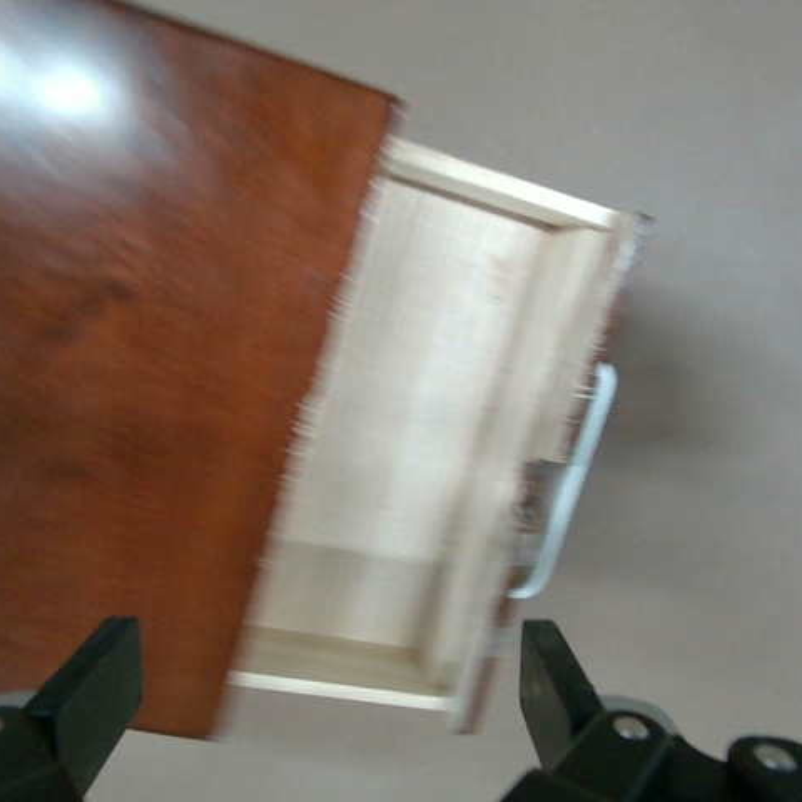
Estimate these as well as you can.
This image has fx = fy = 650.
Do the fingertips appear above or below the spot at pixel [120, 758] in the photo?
Above.
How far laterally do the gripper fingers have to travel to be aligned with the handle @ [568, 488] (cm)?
12.4 to the right
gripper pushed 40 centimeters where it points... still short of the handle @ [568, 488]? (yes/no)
No.
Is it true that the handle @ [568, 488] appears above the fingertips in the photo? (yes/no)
Yes.
